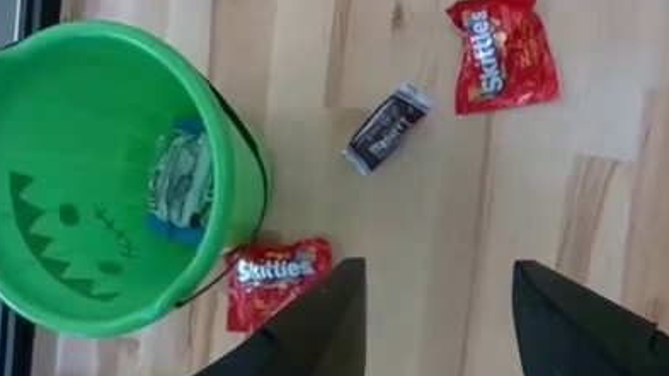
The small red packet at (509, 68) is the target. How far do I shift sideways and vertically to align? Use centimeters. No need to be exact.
right 7cm; up 0cm
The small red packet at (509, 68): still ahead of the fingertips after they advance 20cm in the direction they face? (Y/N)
Y
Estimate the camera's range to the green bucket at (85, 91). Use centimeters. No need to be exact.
34cm
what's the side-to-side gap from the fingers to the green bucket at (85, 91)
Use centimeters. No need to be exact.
left 20cm
